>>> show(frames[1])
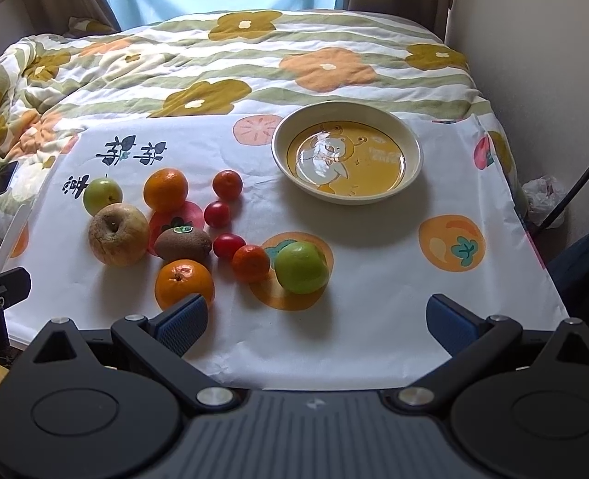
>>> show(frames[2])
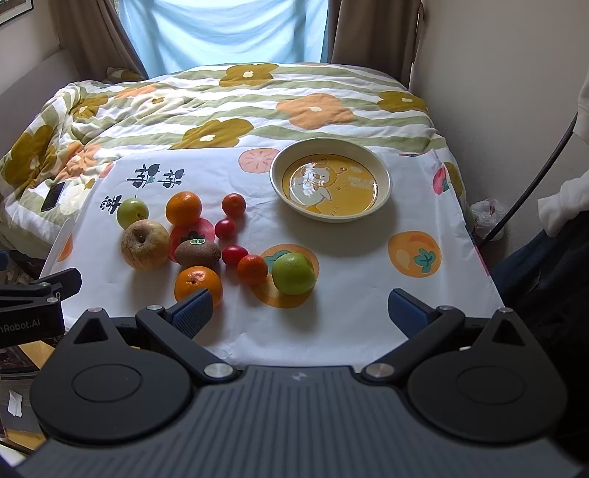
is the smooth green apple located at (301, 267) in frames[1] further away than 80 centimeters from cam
No.
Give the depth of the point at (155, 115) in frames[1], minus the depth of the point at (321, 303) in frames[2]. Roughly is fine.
50 centimeters.
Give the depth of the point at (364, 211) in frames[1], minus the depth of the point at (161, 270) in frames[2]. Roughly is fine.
5 centimeters.
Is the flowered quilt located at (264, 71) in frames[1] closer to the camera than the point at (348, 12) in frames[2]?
Yes.
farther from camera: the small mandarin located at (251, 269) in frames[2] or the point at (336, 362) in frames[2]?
The small mandarin located at (251, 269) in frames[2].
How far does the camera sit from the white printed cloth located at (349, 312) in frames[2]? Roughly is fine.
33 centimeters.
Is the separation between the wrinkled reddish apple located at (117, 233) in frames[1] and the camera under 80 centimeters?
Yes.
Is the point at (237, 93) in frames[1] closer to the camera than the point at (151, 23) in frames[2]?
Yes.
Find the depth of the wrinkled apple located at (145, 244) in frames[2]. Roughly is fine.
32 centimeters.
